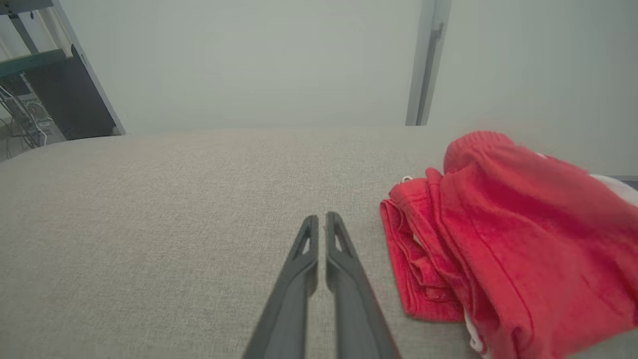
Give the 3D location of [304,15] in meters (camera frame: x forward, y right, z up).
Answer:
(0.589, -0.034, 0.446)

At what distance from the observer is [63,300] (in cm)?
19.8

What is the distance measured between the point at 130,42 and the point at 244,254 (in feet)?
2.640

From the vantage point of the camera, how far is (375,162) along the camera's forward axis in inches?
12.82

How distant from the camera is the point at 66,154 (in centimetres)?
42.6

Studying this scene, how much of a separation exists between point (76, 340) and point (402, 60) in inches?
29.99

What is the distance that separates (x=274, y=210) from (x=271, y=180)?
0.055m

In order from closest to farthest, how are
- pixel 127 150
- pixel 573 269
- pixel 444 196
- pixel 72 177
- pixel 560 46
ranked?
pixel 573 269 → pixel 444 196 → pixel 72 177 → pixel 127 150 → pixel 560 46

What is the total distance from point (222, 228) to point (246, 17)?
1.995 feet

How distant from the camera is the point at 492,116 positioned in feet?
2.233

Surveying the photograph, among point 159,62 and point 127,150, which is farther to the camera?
point 159,62

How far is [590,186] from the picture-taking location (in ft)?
0.433

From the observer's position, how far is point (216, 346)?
168mm

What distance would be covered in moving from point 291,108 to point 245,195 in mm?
530

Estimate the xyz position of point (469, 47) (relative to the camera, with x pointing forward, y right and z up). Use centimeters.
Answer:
(58.3, 36.4, 37.0)

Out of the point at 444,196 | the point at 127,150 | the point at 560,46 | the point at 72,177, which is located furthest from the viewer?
the point at 560,46

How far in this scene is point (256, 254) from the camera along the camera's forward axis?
0.715 feet

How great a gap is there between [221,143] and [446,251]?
36.6 cm

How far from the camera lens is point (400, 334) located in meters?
0.165

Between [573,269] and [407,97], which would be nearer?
[573,269]

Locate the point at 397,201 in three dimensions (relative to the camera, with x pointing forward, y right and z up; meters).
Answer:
(0.199, 0.064, -0.001)

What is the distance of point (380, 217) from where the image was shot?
0.799 ft

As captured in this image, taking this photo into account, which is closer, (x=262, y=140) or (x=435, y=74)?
(x=262, y=140)
